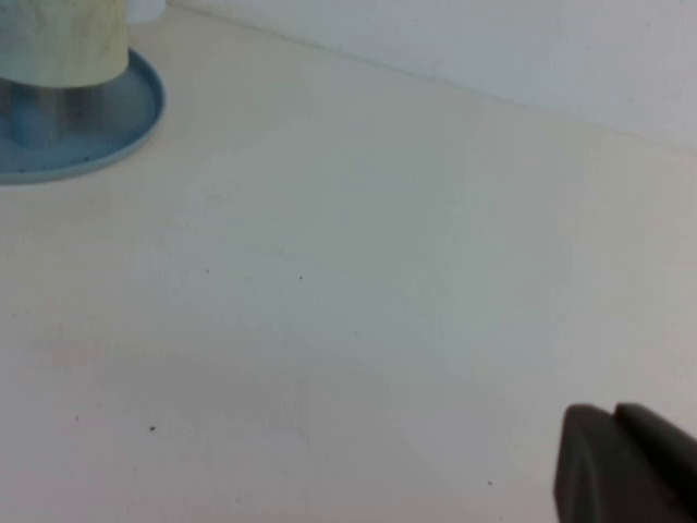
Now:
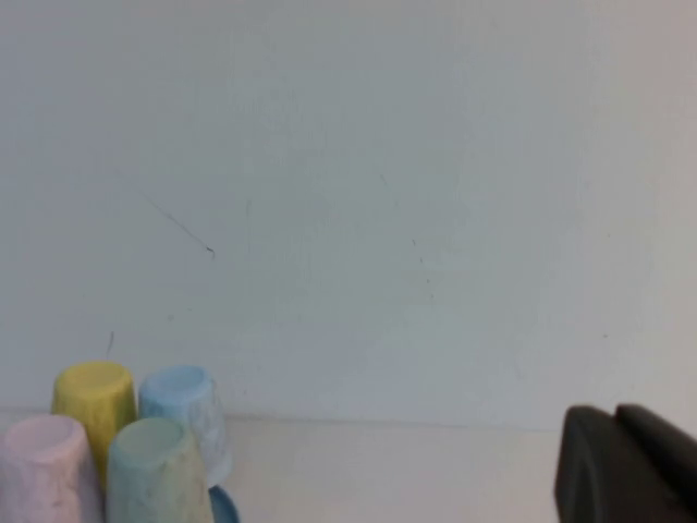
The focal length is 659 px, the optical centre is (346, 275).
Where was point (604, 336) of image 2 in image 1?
out of view
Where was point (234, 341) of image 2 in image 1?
out of view
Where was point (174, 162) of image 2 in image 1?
out of view
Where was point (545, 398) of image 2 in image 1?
[569, 68]
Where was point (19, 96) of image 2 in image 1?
out of view
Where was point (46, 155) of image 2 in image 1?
out of view
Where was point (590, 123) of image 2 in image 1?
out of view
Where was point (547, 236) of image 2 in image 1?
out of view
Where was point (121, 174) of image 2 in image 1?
out of view
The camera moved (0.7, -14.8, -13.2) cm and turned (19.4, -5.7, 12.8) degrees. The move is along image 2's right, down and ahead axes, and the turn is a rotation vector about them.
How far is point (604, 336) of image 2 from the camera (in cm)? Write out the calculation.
In image 1: out of view, so can't triangulate
Estimated depth ~ 63.3 cm
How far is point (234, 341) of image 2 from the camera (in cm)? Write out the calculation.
In image 1: out of view, so can't triangulate
Estimated depth ~ 66.2 cm
